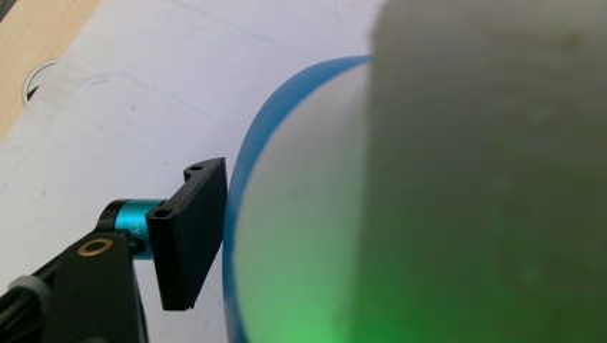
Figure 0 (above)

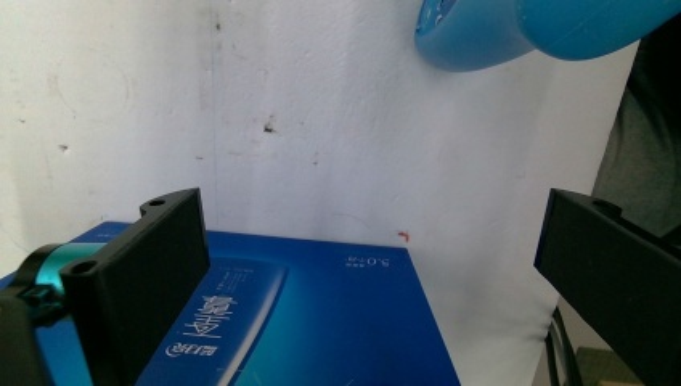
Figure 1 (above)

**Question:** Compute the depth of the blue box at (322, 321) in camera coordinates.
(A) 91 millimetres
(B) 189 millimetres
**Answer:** (B)

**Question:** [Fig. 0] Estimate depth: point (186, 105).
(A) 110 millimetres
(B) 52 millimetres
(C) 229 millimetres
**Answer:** (C)

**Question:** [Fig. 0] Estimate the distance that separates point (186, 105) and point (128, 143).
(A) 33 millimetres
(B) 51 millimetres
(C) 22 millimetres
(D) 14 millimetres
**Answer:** (B)

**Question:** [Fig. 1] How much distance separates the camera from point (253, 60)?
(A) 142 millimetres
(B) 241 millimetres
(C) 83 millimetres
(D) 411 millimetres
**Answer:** (B)

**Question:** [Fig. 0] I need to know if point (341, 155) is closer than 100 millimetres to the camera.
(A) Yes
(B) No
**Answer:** (B)

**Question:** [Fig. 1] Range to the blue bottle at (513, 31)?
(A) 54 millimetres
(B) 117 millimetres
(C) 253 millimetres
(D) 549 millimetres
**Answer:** (B)

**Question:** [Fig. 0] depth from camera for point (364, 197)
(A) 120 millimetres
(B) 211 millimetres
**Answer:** (B)

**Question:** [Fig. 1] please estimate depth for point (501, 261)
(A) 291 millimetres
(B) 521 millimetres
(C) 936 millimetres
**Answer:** (A)

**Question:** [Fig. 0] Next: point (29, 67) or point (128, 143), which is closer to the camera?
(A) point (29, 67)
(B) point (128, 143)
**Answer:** (B)

